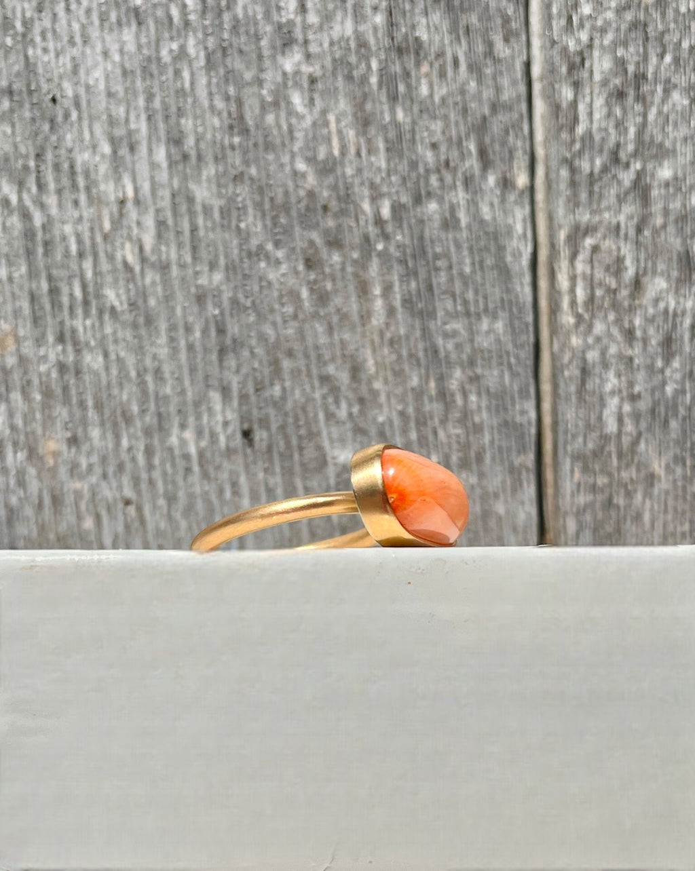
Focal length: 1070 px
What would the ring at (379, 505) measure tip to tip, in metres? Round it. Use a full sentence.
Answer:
The estimated length of the ring at (379, 505) is 0.03 m.
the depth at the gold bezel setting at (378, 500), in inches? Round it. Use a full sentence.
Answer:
The gold bezel setting at (378, 500) is at a depth of 4 in.
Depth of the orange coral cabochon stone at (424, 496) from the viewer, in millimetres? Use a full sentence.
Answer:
The orange coral cabochon stone at (424, 496) has a depth from the camera of 106 mm.
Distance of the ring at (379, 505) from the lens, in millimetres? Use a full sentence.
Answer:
The range from the camera to the ring at (379, 505) is 104 mm.
